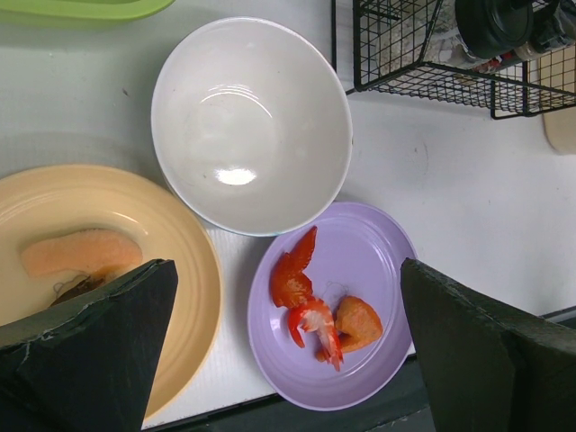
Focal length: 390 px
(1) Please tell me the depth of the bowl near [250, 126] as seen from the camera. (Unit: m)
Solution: 0.341 metres.
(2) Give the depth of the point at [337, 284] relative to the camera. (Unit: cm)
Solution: 39.3 centimetres.
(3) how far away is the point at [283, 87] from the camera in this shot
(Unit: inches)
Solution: 12.8 inches.
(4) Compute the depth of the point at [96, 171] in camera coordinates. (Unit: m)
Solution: 0.275 metres.
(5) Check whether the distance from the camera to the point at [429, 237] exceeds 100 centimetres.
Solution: No.
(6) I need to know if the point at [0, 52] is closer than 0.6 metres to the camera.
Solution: Yes.
